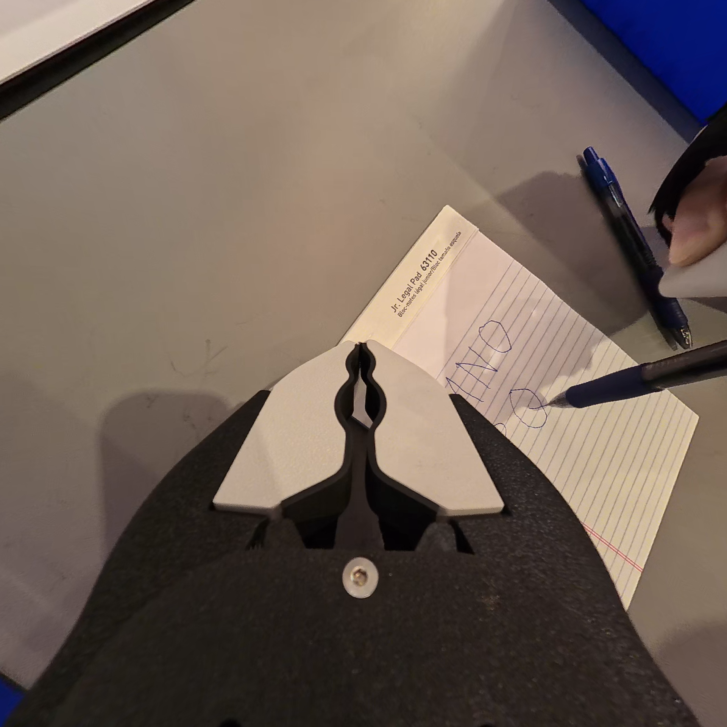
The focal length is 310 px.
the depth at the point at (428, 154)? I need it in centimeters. 17.9 cm
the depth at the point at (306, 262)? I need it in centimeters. 15.4 cm
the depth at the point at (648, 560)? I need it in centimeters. 16.9 cm
